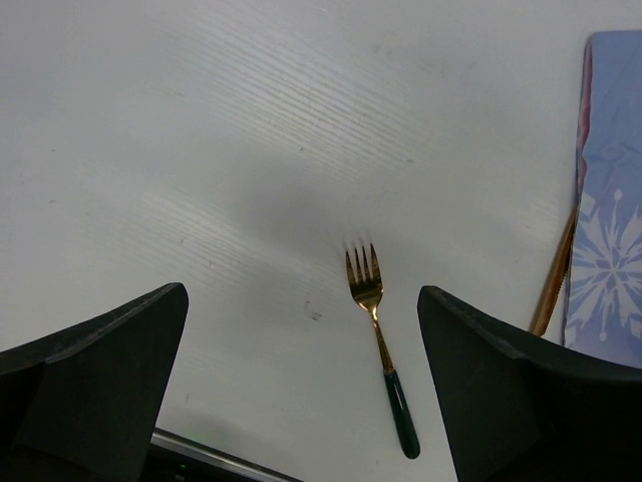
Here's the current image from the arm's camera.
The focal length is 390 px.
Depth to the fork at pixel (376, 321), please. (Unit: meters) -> 0.293
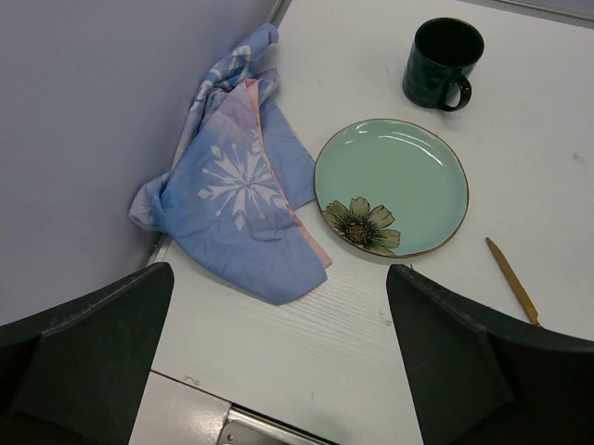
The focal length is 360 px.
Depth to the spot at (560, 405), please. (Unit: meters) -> 0.057
